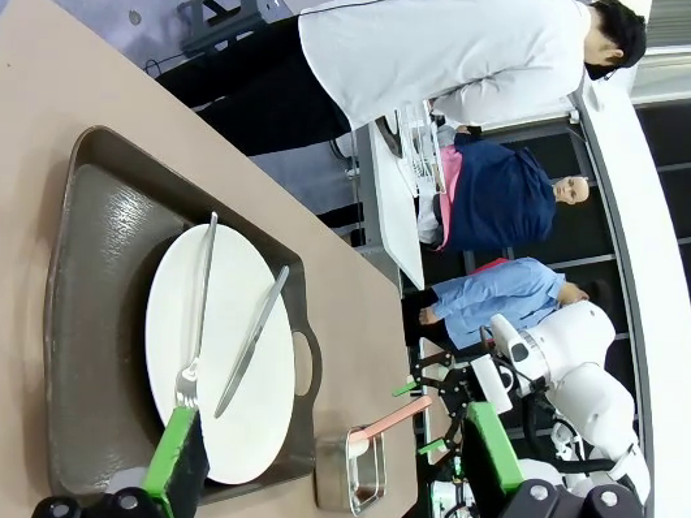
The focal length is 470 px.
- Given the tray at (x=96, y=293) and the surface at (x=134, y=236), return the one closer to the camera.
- the tray at (x=96, y=293)
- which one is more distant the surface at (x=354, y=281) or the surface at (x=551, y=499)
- the surface at (x=354, y=281)
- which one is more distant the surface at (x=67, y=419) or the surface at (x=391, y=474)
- the surface at (x=391, y=474)
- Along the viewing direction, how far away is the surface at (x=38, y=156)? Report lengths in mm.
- 283 millimetres
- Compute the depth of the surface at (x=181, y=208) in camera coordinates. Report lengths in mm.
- 432 millimetres
